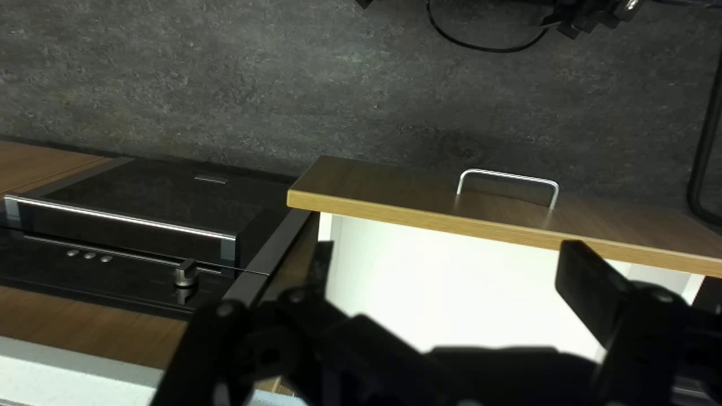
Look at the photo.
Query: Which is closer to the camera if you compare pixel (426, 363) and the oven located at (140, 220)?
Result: Pixel (426, 363) is nearer.
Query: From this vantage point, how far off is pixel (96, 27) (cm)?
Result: Roughly 128.0 cm from the viewpoint.
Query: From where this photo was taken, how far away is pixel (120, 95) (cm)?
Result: Estimated at 134.7 cm.
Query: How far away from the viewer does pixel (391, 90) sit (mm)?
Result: That's 1198 mm.
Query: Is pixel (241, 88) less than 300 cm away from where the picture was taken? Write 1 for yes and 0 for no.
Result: 1
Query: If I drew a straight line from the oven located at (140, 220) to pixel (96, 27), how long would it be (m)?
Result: approx 0.870 m
